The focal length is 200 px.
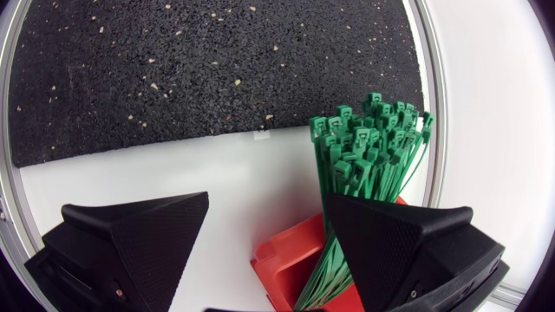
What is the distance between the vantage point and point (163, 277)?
62 millimetres

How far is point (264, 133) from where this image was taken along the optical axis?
17.4 centimetres

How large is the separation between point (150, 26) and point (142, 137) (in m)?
0.09

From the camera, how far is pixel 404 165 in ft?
0.39

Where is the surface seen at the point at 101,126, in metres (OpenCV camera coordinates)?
(-0.127, -0.015, 0.108)

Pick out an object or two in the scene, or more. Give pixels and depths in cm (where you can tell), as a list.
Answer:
- green cable ties [364,147]
- red box [290,255]: 12.2 cm

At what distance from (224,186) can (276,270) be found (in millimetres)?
83

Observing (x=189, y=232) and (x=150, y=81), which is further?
(x=150, y=81)

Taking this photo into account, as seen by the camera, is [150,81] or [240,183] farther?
[240,183]

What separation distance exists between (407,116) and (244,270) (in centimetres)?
21.1

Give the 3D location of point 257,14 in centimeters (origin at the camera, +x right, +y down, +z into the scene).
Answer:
(-1.1, -11.6, 14.5)

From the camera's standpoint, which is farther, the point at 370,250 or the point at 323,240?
the point at 323,240

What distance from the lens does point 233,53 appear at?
0.14 meters

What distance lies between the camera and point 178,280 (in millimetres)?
74

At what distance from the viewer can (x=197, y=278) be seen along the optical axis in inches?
6.45

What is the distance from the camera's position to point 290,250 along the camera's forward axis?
0.12m

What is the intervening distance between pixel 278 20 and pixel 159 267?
197mm

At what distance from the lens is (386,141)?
0.340ft
